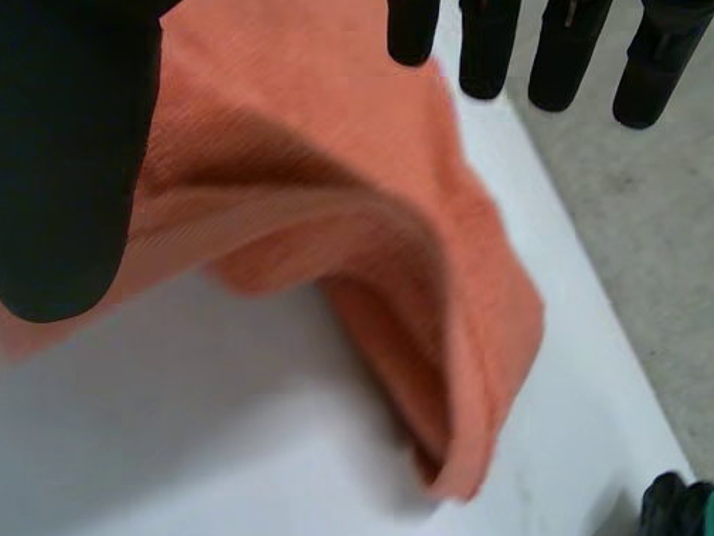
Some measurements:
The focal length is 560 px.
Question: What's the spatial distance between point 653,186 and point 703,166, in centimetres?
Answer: ~5.2 centimetres.

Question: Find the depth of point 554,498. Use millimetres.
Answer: ~323 millimetres.

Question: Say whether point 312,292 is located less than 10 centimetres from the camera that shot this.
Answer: Nope.

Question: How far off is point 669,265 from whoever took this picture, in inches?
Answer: ~23.4 inches.

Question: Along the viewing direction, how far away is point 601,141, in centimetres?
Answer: ~63.2 centimetres.

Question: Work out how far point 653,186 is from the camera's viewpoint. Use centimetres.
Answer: ~60.0 centimetres.

